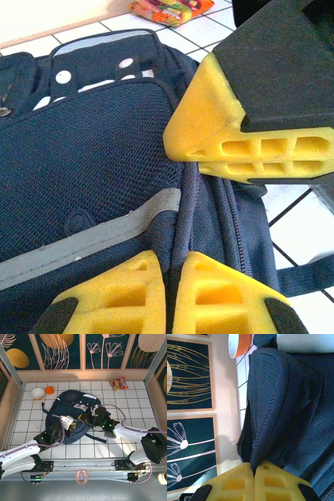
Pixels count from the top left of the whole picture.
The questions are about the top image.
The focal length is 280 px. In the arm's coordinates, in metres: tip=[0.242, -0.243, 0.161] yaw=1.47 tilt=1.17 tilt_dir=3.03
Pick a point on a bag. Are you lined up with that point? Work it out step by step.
Bag: pixel (62, 159)
Going straight down, the gripper lands at: (163, 268)
Gap right in the picture: about -0.059 m
Gap up in the picture: about 0.077 m
Picture right, in the arm's axes = (cos(yaw), sin(yaw)) = (cos(1.47), sin(1.47)) = (0.101, 0.995)
Picture up, in the arm's axes = (-sin(yaw), cos(yaw)) = (-0.995, 0.101)
Move = gap right * picture right + gap up * picture up = -0.059 * (0.101, 0.995) + 0.077 * (-0.995, 0.101) = (-0.083, -0.051) m
Goal = tip + move = (0.242, -0.243) + (-0.083, -0.051) = (0.159, -0.294) m
Distance to move = sqrt((-0.083)^2 + (-0.051)^2) = 0.097 m
Lined up (within 0.02 m)? 0.097 >= 0.02, so no
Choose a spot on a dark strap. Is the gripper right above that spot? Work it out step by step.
Dark strap: pixel (327, 267)
Going straight down, the gripper lands at: (163, 268)
Gap right in the picture: about 0.156 m
Gap up in the picture: about 0.058 m
Picture right, in the arm's axes = (cos(yaw), sin(yaw)) = (cos(1.47), sin(1.47)) = (0.101, 0.995)
Picture up, in the arm's axes = (-sin(yaw), cos(yaw)) = (-0.995, 0.101)
Move = gap right * picture right + gap up * picture up = 0.156 * (0.101, 0.995) + 0.058 * (-0.995, 0.101) = (-0.042, 0.161) m
Goal = tip + move = (0.242, -0.243) + (-0.042, 0.161) = (0.200, -0.082) m
Distance to move = sqrt((-0.042)^2 + 0.161^2) = 0.166 m
Lined up (within 0.02 m)? 0.166 >= 0.02, so no
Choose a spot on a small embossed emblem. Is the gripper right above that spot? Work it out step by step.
Small embossed emblem: pixel (76, 222)
Going straight down, the gripper lands at: (163, 268)
Gap right in the picture: about -0.041 m
Gap up in the picture: about 0.033 m
Picture right, in the arm's axes = (cos(yaw), sin(yaw)) = (cos(1.47), sin(1.47)) = (0.101, 0.995)
Picture up, in the arm's axes = (-sin(yaw), cos(yaw)) = (-0.995, 0.101)
Move = gap right * picture right + gap up * picture up = -0.041 * (0.101, 0.995) + 0.033 * (-0.995, 0.101) = (-0.037, -0.037) m
Goal = tip + move = (0.242, -0.243) + (-0.037, -0.037) = (0.205, -0.280) m
Distance to move = sqrt((-0.037)^2 + (-0.037)^2) = 0.052 m
Lined up (within 0.02 m)? 0.052 >= 0.02, so no
